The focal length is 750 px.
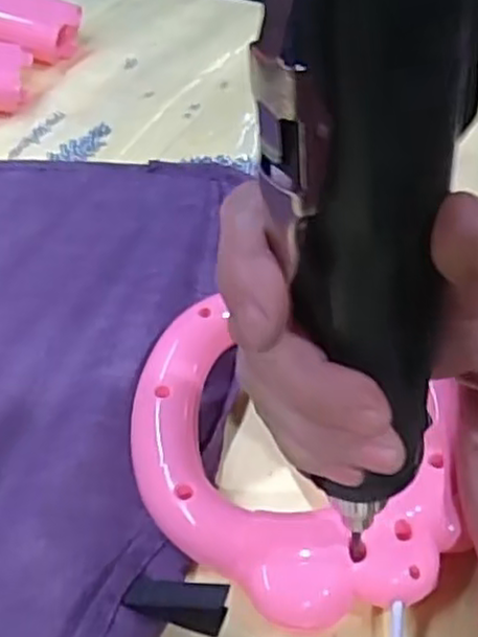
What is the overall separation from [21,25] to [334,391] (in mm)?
553

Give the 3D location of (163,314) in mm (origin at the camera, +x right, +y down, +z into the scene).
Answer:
(-42, -3, 418)

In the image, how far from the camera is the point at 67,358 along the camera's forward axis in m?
0.402

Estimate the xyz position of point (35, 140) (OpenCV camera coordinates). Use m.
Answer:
(-0.159, -0.139, 0.571)

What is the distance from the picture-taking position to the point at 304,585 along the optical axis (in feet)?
1.008

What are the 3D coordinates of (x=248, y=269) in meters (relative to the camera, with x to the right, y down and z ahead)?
(0.002, -0.013, 0.193)

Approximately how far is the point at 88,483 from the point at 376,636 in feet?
0.454

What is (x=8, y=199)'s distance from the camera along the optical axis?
1.623 feet

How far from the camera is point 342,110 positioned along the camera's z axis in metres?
0.164

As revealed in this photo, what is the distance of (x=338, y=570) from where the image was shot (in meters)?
0.310

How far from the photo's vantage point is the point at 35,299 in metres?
0.436

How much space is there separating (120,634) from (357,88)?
22.3cm

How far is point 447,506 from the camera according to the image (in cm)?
32.9

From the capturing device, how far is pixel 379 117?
0.167 m

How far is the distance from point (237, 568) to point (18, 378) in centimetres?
15.6

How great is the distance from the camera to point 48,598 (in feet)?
1.028
